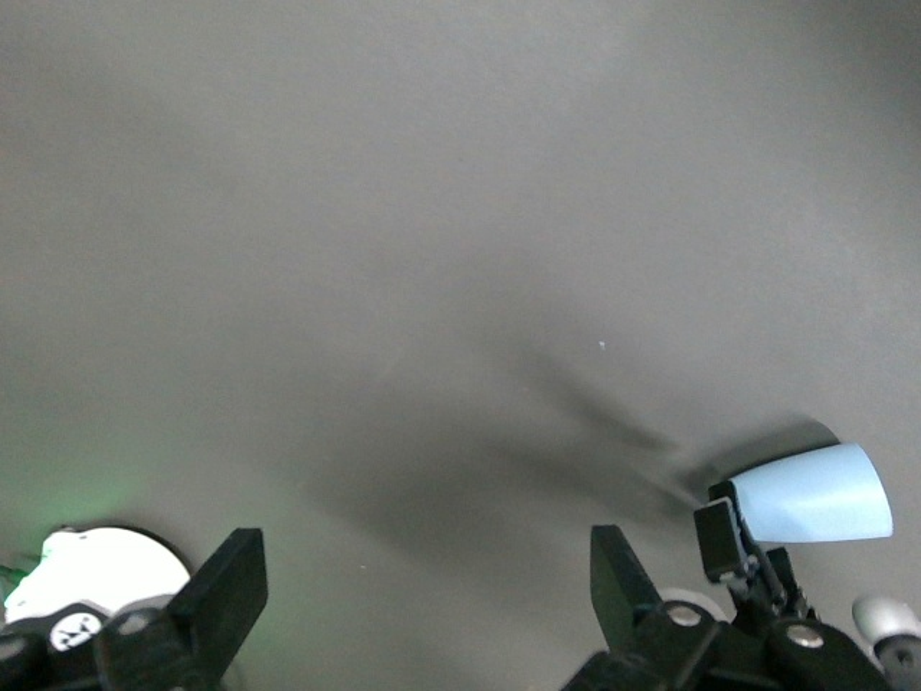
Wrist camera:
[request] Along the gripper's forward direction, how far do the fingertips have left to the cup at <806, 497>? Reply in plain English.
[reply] About 284 millimeters.
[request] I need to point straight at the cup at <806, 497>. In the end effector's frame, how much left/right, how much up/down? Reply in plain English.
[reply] To center the cup at <806, 497> on the tool axis, the gripper moves 290 millimeters to the right and 82 millimeters down.
